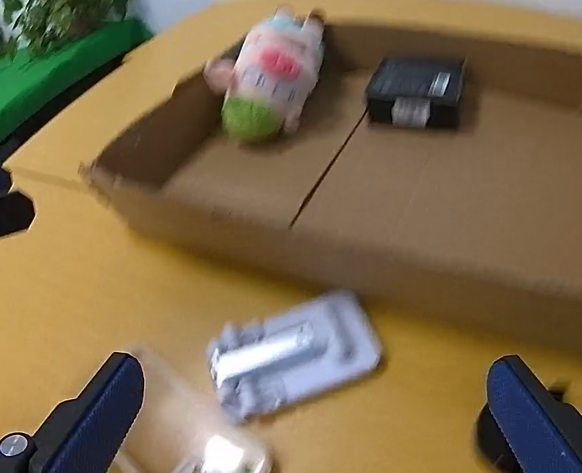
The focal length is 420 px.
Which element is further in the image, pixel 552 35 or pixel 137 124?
pixel 552 35

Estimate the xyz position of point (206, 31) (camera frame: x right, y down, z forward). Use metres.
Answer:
(-0.194, -0.456, 0.839)

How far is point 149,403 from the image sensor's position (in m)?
0.268

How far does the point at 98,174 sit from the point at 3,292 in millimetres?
205

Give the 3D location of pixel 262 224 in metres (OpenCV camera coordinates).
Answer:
(-0.018, -0.008, 0.262)

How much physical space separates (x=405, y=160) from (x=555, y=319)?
0.740ft

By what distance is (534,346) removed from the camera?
0.238m

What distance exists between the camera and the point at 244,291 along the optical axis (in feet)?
1.059

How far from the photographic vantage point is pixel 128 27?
1190 millimetres

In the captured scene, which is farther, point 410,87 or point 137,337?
point 410,87

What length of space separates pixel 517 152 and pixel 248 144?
0.287 meters

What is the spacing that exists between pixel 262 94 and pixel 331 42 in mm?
173

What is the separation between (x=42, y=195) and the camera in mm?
499

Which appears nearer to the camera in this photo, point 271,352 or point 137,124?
point 271,352

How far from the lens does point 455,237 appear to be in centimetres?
31.3

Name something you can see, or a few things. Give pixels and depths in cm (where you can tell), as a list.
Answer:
- black box (416, 94): 39.0 cm
- shallow cardboard box (389, 256): 22.8 cm
- clear phone case (193, 459)
- pig plush (274, 87): 40.4 cm
- white phone stand (294, 358): 25.5 cm

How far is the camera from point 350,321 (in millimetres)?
270

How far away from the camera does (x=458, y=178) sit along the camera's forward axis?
0.358 meters
